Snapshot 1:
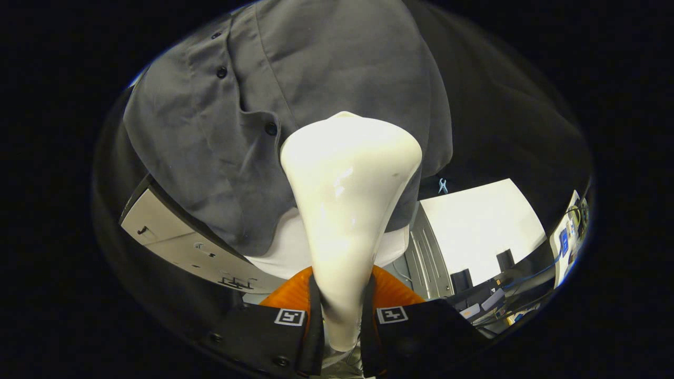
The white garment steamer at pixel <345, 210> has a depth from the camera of 4 in.
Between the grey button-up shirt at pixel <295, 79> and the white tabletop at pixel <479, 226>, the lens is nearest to the grey button-up shirt.
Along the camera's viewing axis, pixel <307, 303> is 3 in out.
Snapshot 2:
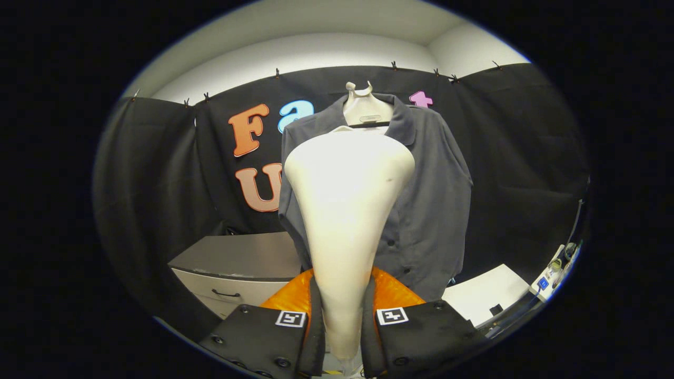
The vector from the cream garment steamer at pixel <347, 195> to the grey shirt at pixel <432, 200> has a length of 13 in.
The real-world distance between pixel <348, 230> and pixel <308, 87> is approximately 43 in.
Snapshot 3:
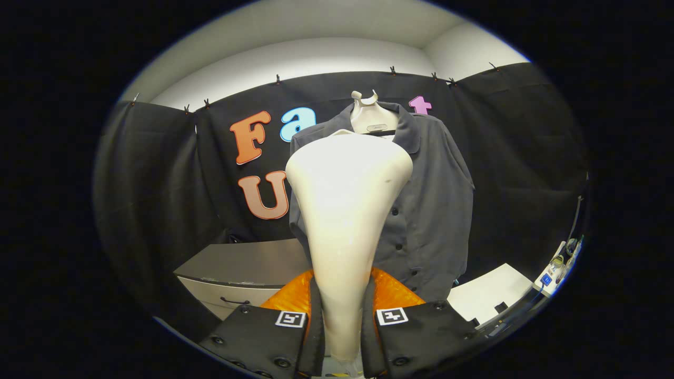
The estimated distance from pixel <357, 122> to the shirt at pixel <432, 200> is 11 in.
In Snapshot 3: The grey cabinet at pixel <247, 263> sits 19 in from the camera.
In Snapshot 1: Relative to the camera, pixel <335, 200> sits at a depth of 4 in.
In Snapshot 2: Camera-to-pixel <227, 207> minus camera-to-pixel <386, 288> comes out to 37 in.
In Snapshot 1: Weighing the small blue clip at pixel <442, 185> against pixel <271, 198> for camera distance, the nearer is pixel <271, 198>.
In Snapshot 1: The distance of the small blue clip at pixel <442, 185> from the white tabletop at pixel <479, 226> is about 37 in.
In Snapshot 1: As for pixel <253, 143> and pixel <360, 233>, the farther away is pixel <253, 143>.
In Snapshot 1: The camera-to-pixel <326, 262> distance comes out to 4 in.
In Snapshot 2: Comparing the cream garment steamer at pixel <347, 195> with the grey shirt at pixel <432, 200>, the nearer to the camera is the cream garment steamer.
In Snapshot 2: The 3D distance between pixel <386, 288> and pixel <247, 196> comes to 44 in.
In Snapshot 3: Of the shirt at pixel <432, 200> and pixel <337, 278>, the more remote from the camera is the shirt at pixel <432, 200>.
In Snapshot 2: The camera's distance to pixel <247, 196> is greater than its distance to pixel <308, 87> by 7 in.
